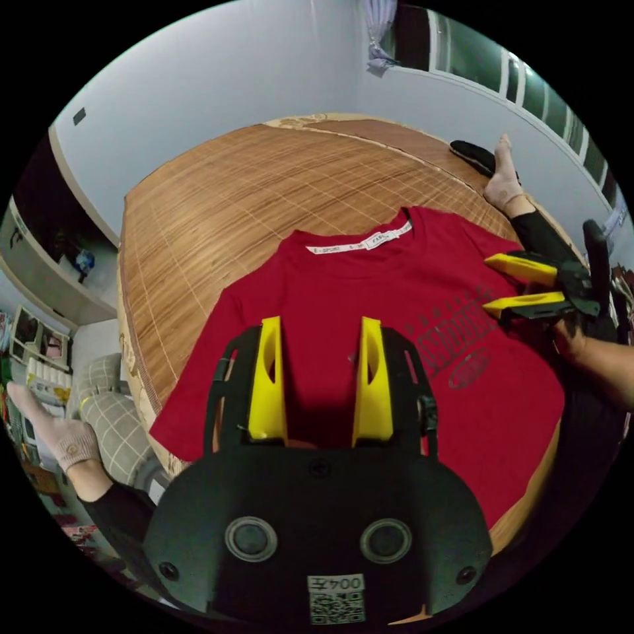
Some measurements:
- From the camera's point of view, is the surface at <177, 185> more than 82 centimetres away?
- No
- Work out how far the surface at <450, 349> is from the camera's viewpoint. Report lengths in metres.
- About 0.182 metres
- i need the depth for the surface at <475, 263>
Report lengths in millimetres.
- About 231 millimetres
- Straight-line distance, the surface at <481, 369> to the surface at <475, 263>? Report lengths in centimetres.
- About 17.6 centimetres
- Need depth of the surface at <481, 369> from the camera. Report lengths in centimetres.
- About 17.1 centimetres
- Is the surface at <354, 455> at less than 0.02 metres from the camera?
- No
